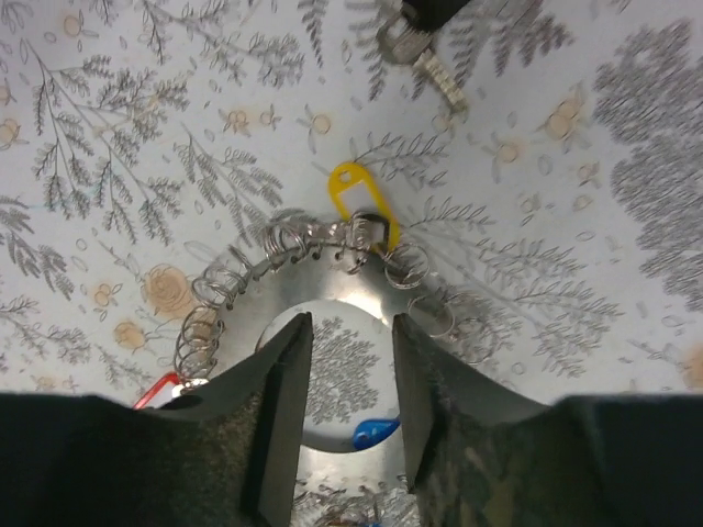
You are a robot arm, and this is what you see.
Prompt: Farther one, point (248, 369) or point (70, 210)?
Response: Point (70, 210)

Prompt: What is the distance between the camera and the yellow key at (360, 198)? (in millimeters)
Response: About 209 mm

Prompt: Is the camera closer to point (37, 464) than to point (208, 76)? Reply YES or NO.
Response: YES

Prompt: How long would a straight line from point (162, 135) to the yellow key at (360, 198) be? (in millimeters)
Response: About 107 mm

Prompt: What's the range from the camera to point (279, 243)? (in millimeters)
Response: About 221 mm

Prompt: Can you tell how far point (135, 272) is from the camera? (in millimeters)
Response: About 236 mm

Prompt: How far off is point (37, 464) from point (135, 272)? (in millimeters)
Response: About 228 mm

Prompt: Point (162, 135) is how far from the camera? (in millimeters)
Response: About 217 mm

